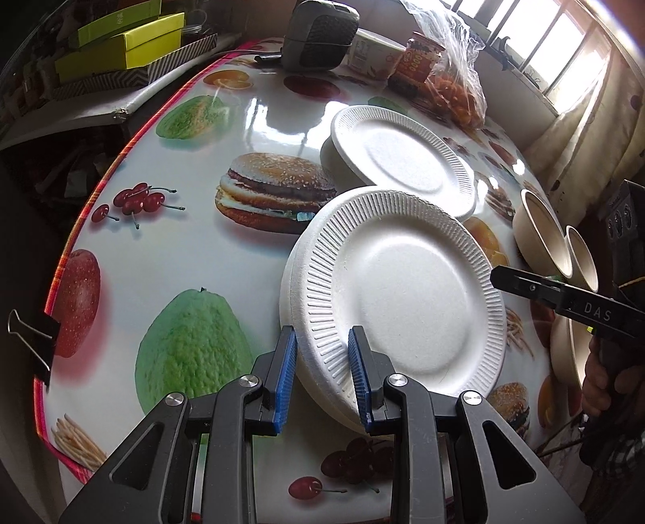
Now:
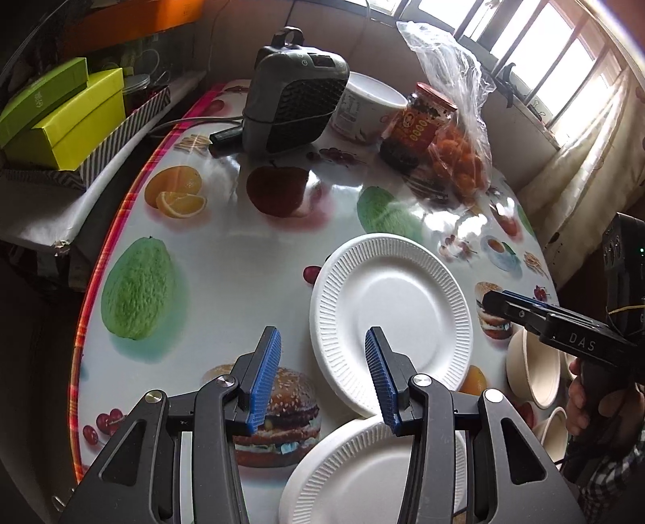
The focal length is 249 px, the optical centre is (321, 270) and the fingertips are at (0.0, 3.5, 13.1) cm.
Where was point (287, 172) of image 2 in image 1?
[314, 80]
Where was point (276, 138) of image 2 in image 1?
[307, 55]
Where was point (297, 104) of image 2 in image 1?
[323, 31]
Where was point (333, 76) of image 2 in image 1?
[348, 18]
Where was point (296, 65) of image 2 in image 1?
[323, 6]
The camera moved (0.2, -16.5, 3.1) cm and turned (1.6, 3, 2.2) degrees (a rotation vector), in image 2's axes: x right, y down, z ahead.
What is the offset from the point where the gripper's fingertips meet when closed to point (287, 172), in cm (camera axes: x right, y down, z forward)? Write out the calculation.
In image 1: (314, 80)
Lens distortion: too large to triangulate
Depth by eye ~ 26.9 cm
Right of the camera ~ -3.9 cm
Down from the camera ~ -11.3 cm
From the fingertips = (right, down, depth) - fingertips = (-3.9, -11.3, 26.9) - (0.0, 3.5, 13.1) = (-3.9, -14.8, 13.8) cm
If I closed now, would that point be between the fingertips? no
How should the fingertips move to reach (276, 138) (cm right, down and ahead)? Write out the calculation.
In image 1: (307, 55)
Lens distortion: too large to triangulate
Depth by eye ~ 23.6 cm
Right of the camera ~ -4.8 cm
Down from the camera ~ -14.2 cm
From the fingertips = (right, down, depth) - fingertips = (-4.8, -14.2, 23.6) - (0.0, 3.5, 13.1) = (-4.8, -17.7, 10.5) cm
If I closed now, would that point be between the fingertips? no
